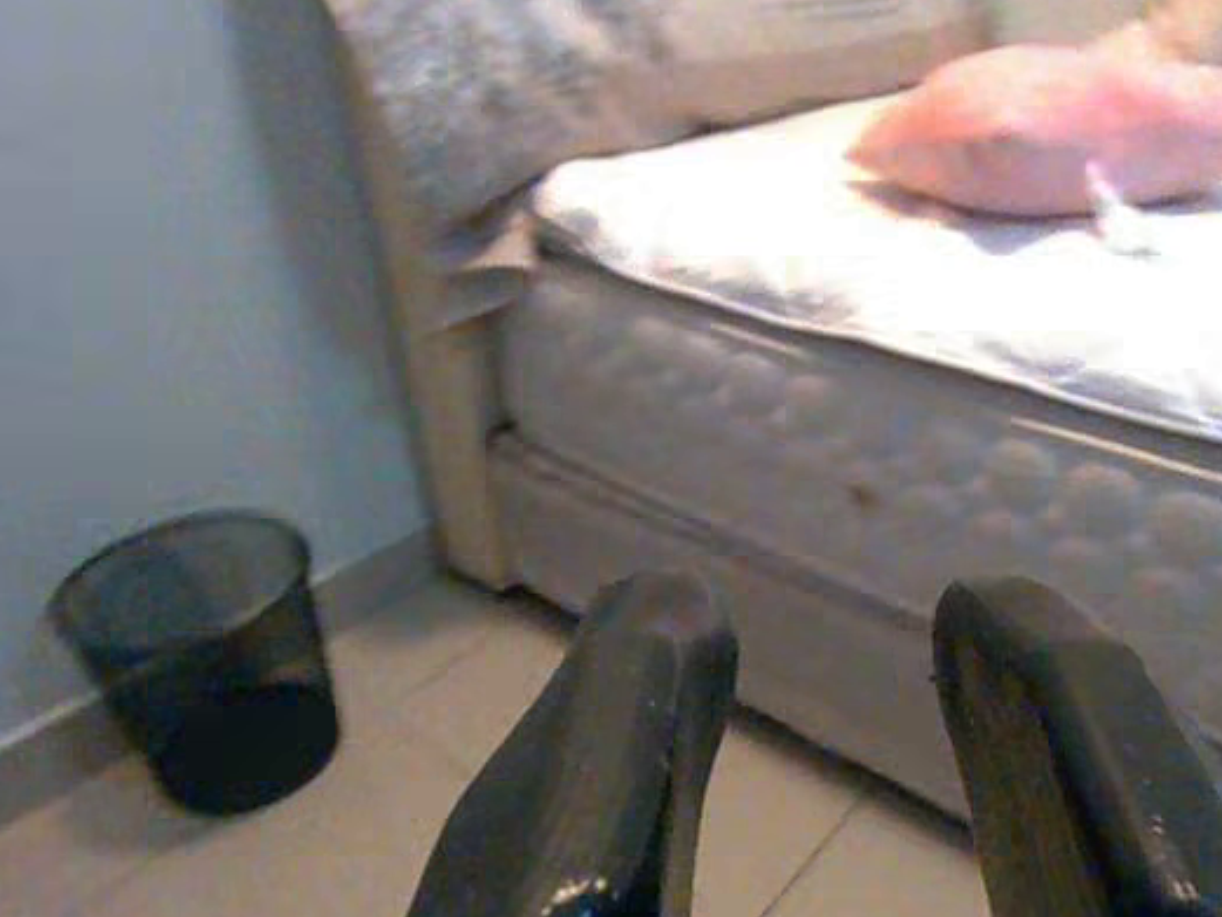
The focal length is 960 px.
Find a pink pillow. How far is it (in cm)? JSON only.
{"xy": [1000, 132], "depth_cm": 81.5}
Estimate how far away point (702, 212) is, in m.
0.98
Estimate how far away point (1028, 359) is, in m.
0.77
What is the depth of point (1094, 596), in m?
0.79
